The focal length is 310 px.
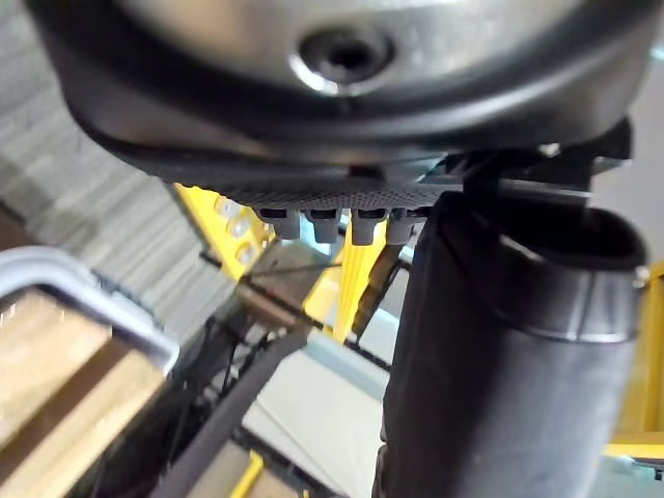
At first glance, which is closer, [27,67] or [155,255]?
[27,67]

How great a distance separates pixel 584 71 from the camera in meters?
0.043

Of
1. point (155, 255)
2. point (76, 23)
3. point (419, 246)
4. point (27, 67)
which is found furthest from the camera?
point (155, 255)

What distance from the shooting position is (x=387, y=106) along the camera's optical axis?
0.157 ft

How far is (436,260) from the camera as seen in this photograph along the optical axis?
0.061 meters

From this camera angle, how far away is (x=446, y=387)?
0.200ft

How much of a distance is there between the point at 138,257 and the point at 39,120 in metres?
0.498

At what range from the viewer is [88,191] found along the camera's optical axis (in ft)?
2.671

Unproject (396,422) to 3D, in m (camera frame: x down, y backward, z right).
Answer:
(0.038, -0.076, 0.012)

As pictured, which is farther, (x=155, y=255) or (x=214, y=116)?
(x=155, y=255)

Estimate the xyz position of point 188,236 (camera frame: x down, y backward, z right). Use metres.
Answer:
(-0.120, -1.204, -0.617)

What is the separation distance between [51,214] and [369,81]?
1.035 meters

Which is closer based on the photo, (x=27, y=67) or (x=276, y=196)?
(x=276, y=196)

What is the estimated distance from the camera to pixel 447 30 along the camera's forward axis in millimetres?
39

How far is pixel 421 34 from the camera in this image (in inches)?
1.59

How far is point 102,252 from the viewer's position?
0.933 meters

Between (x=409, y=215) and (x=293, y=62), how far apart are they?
0.221 feet

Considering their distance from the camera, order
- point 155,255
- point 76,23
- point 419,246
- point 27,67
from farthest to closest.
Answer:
point 155,255
point 27,67
point 419,246
point 76,23

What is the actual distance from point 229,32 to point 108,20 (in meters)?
0.017

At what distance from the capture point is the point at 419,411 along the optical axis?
0.068 m

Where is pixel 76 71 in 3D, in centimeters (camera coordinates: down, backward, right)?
(-2.9, -4.5, -4.0)

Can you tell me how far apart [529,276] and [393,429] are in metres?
0.051

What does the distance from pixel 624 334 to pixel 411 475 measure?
0.174 ft
